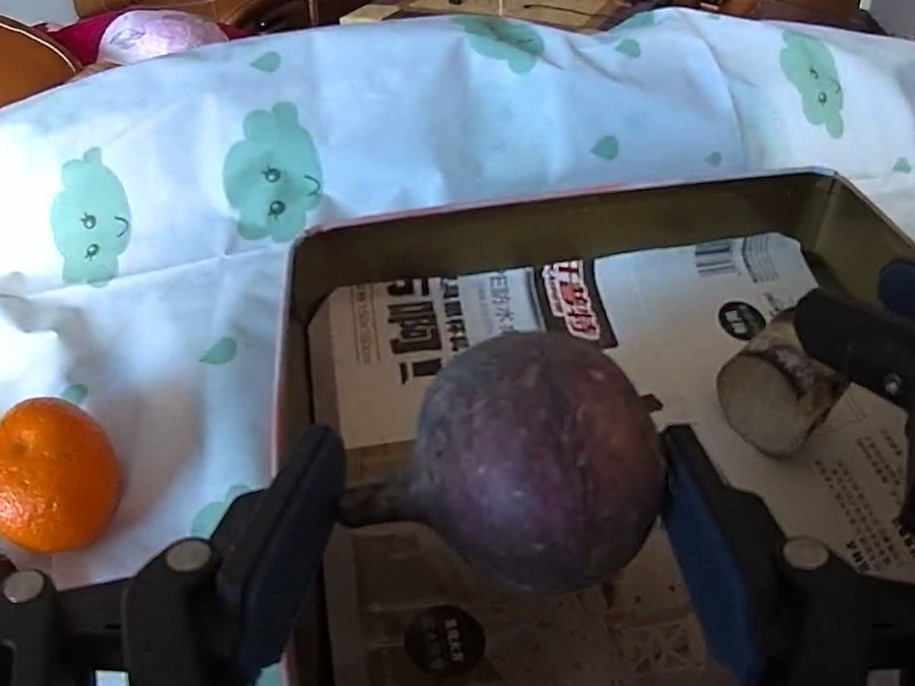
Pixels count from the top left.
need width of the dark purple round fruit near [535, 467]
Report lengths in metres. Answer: I'd say 0.044 m.
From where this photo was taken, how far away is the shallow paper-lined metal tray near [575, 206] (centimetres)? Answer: Its depth is about 19.1 cm.
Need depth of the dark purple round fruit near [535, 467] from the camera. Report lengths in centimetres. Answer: It's about 8.8 cm away.
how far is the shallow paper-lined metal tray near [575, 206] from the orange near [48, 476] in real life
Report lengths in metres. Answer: approx 0.178 m
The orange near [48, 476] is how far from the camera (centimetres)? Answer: Maybe 12.3 cm.
